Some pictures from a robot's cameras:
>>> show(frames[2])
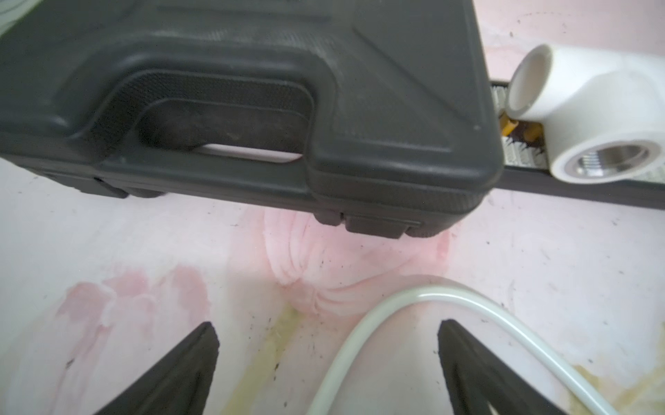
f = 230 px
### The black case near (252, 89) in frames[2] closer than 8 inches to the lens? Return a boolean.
True

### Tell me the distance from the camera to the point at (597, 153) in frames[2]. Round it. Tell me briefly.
Looks like 4 inches.

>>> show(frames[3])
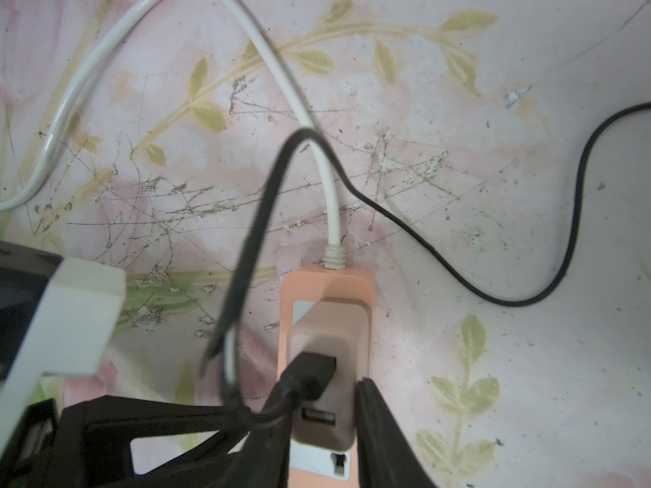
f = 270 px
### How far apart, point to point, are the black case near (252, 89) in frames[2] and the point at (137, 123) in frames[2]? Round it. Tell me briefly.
Around 2 inches, point to point.

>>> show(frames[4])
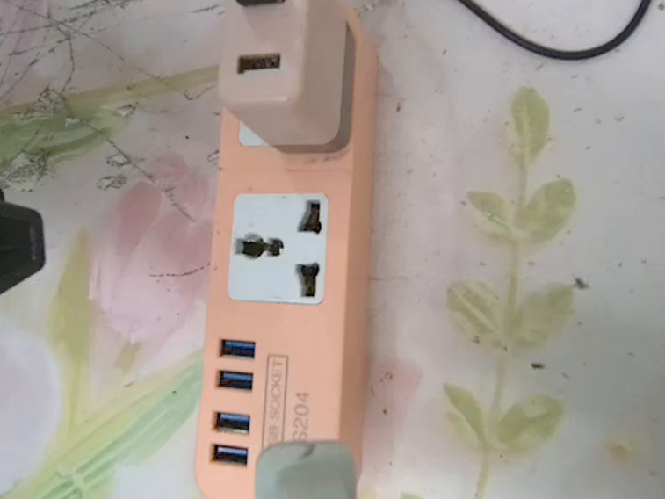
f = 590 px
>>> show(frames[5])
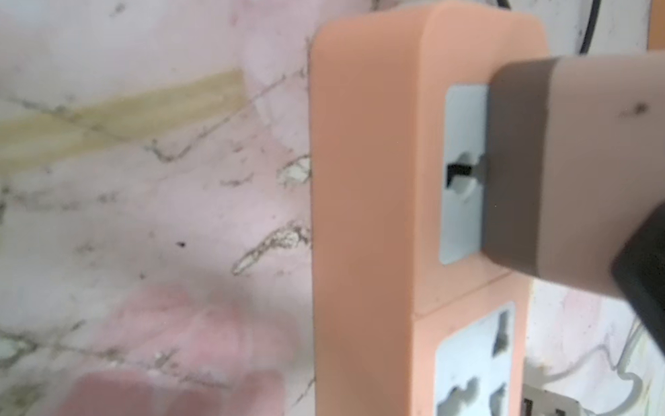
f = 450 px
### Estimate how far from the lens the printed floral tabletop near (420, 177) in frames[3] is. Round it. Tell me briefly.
Looks like 6 inches.

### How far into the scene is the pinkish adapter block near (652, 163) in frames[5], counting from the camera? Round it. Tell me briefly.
Somewhere near 3 inches.

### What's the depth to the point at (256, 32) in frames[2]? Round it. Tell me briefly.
It's 4 inches away.

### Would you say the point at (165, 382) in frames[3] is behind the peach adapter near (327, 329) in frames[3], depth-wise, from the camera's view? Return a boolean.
True

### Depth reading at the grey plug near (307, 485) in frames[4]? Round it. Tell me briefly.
About 4 inches from the camera.

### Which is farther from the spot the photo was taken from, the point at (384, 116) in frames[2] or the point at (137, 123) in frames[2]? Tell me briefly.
Farther: the point at (137, 123) in frames[2]

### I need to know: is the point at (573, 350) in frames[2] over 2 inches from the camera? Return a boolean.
True

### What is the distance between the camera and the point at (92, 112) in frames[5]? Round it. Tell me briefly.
3 inches.

